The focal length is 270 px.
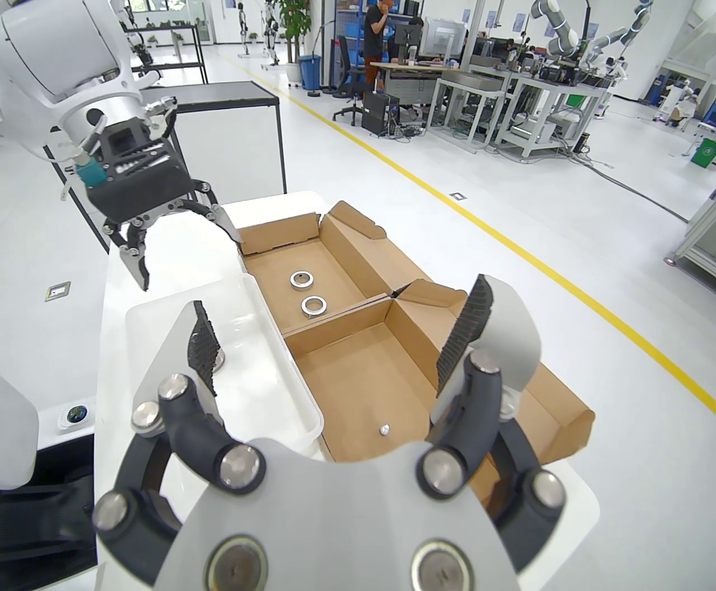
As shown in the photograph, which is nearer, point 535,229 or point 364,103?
point 535,229

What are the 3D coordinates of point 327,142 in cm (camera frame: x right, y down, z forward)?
(-21.7, -171.2, 319.0)

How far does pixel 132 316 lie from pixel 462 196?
2.571 m

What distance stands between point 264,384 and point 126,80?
41.2 centimetres

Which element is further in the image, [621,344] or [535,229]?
[535,229]

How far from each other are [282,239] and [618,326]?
6.285 ft

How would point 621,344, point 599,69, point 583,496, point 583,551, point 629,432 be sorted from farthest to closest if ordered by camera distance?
point 599,69
point 621,344
point 629,432
point 583,551
point 583,496

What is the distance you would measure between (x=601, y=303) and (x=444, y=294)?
167.1 cm

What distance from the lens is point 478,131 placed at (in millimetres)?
3636

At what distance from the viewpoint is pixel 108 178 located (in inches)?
7.25

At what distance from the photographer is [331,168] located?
2.667 metres

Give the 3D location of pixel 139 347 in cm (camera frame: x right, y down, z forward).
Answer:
(-31.8, 9.5, 41.2)

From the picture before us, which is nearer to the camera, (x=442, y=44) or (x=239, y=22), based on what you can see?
(x=442, y=44)

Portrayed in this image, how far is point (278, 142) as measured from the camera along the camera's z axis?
1.046m

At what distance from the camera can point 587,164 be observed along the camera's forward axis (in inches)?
125.31

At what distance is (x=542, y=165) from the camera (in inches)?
122.32

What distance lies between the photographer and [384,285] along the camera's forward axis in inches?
20.97

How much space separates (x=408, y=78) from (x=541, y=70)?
1.574 metres

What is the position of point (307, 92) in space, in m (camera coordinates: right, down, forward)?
(-0.700, -3.583, 4.897)

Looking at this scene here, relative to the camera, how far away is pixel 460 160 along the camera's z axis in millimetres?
2995

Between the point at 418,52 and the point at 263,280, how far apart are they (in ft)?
14.382

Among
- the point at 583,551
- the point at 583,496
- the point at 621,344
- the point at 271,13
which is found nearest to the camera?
the point at 583,496

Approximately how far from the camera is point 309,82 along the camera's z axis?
16.505ft
